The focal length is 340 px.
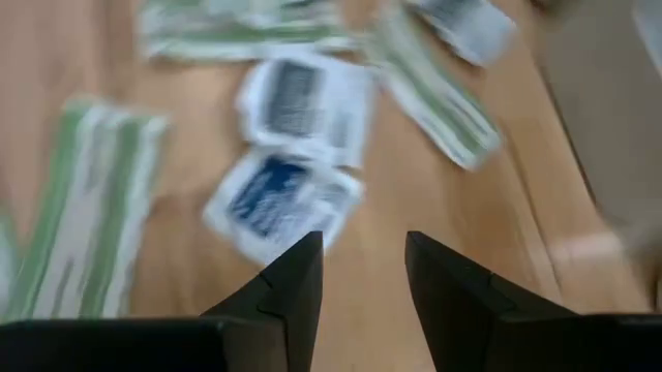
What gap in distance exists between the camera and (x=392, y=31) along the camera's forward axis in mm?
171

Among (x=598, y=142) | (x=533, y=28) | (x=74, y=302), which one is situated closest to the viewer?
(x=74, y=302)

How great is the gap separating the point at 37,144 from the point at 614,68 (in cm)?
23.8

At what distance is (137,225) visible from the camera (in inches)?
4.75

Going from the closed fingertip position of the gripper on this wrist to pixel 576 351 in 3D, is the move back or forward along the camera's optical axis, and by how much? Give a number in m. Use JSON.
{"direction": "back", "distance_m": 0.069}

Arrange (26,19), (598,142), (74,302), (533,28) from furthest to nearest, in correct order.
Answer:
(533,28), (598,142), (26,19), (74,302)

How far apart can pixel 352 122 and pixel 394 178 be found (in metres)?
0.03

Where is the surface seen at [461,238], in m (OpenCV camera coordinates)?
(0.057, 0.023, 0.149)

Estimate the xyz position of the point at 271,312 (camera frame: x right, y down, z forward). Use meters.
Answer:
(-0.011, 0.022, 0.058)

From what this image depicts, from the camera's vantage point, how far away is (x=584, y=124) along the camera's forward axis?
0.17 metres

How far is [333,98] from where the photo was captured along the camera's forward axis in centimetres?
15.2

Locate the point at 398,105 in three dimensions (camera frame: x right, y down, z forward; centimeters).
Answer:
(3.0, -3.9, 16.1)

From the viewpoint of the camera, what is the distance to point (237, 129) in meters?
0.14

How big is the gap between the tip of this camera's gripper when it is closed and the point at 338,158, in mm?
48

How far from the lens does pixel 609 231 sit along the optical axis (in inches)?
6.57

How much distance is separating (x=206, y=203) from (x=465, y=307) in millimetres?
101

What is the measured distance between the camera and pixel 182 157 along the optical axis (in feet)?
0.43

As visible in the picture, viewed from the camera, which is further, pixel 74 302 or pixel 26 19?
pixel 26 19

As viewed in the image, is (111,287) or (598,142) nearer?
(111,287)

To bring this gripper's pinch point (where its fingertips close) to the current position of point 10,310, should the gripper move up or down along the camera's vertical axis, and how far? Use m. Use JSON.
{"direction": "down", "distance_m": 0.021}

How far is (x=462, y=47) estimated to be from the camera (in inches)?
6.94

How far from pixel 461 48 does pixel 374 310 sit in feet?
0.46

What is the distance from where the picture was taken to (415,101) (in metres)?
0.16

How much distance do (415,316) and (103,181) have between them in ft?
0.43

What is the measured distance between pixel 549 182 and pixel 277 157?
0.443 ft

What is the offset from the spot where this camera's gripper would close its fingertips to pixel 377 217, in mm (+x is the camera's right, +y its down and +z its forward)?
(7, -6, 34)

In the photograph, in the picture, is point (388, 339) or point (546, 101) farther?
point (546, 101)
